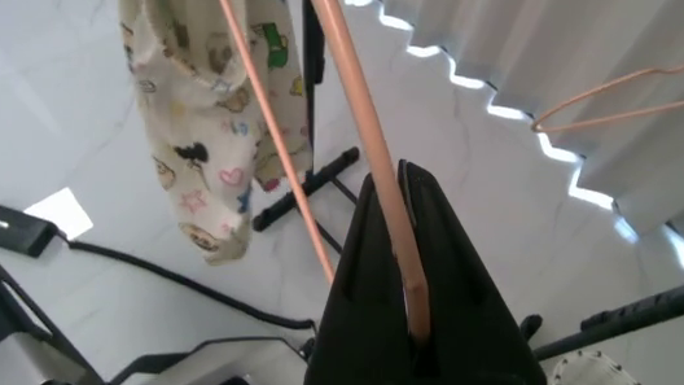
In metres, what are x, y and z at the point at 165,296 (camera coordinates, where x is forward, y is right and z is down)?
(1.130, -0.466, 0.273)

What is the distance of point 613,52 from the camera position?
3.139 feet

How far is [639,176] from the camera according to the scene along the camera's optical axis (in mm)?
1141

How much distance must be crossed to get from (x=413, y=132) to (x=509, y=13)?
45.6cm

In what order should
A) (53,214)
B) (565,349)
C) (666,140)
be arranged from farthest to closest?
(53,214) → (666,140) → (565,349)

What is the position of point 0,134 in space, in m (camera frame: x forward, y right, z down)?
(1.338, -1.063, -0.182)

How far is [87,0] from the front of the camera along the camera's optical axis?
1.587 m

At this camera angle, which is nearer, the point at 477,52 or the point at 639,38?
the point at 639,38

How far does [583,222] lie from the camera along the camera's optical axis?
1252mm

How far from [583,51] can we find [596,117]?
0.581ft

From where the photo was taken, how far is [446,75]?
58.11 inches

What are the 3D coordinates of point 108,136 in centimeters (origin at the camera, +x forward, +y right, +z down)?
(134.5, -73.6, -17.7)

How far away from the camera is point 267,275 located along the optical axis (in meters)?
1.171

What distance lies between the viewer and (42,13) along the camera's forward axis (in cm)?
155.7

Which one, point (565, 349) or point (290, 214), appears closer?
point (565, 349)

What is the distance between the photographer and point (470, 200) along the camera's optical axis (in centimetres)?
129.6

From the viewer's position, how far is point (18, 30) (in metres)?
1.526

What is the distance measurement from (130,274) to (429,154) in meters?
0.947

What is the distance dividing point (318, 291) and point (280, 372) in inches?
13.86

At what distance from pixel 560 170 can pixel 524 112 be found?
222 millimetres

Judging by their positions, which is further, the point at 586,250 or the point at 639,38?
the point at 586,250

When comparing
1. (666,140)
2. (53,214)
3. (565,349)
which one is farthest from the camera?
(53,214)

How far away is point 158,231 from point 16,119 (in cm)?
63.6
